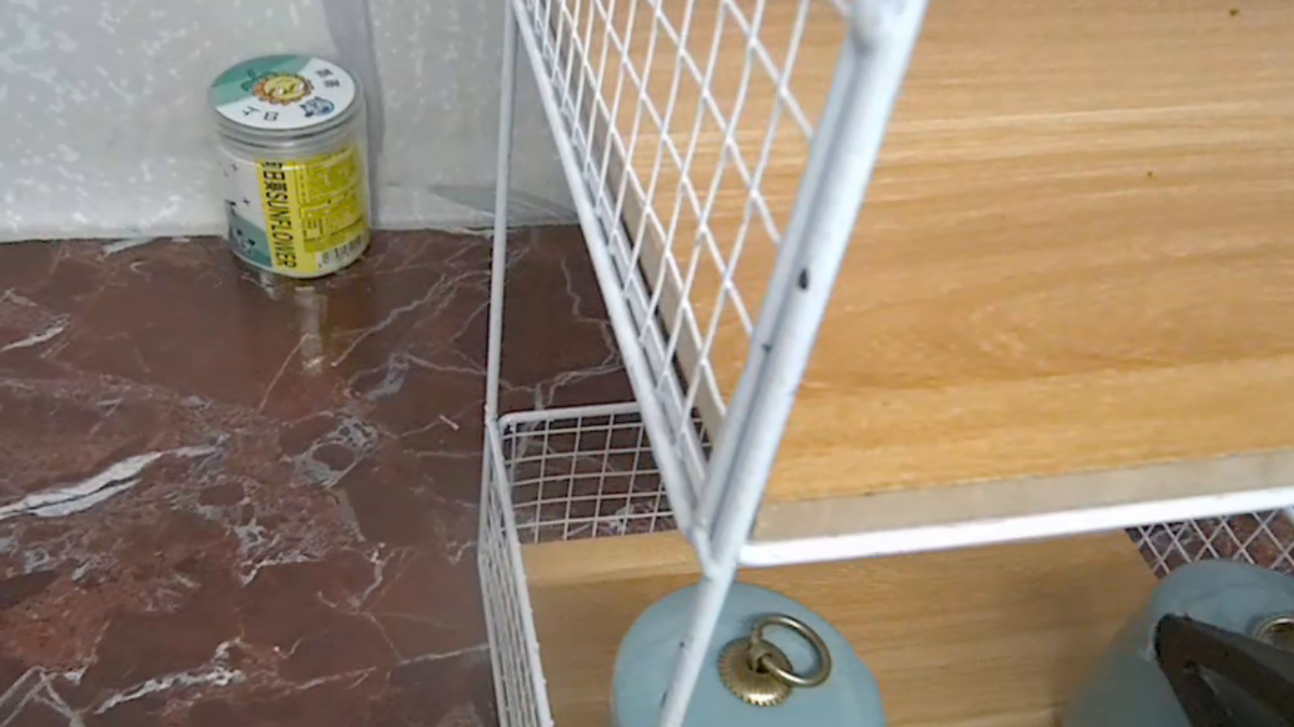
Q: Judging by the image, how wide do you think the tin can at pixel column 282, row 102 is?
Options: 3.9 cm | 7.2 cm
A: 7.2 cm
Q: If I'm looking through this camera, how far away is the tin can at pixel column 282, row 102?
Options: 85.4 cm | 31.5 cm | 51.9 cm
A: 51.9 cm
